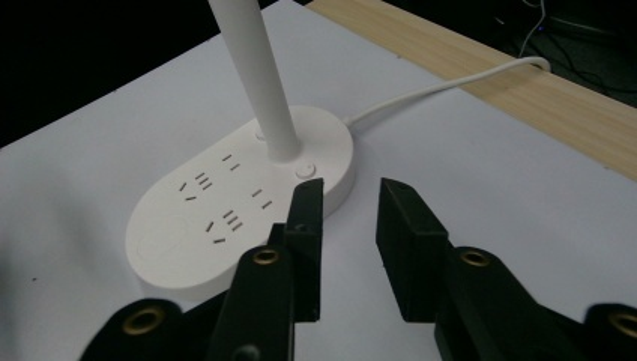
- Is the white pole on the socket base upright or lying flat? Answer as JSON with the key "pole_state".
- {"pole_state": "upright"}
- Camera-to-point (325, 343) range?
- 19.5cm
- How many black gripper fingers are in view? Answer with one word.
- Two
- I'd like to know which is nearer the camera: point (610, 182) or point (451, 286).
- point (451, 286)
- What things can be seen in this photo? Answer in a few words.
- White socket base with pole, cable, white tabletop, wooden strip, black gripper
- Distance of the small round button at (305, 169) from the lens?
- 23.2cm
